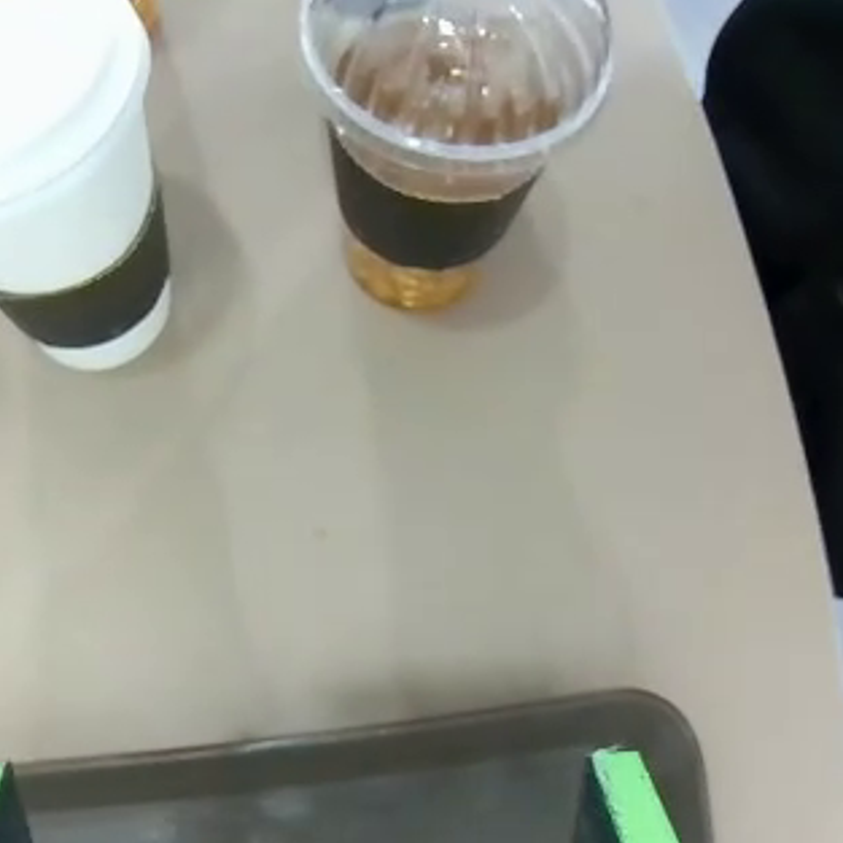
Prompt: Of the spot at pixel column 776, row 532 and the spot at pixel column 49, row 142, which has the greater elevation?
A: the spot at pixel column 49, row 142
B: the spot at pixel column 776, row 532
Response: A

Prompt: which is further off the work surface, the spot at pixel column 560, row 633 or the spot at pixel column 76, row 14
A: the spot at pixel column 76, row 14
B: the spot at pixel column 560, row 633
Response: A

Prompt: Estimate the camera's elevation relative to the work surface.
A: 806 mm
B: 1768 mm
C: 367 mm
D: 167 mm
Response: C

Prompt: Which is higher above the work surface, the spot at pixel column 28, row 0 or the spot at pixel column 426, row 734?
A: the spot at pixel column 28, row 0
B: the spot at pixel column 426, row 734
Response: A

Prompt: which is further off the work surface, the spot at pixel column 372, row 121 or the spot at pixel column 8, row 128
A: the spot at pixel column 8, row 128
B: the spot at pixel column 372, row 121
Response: A

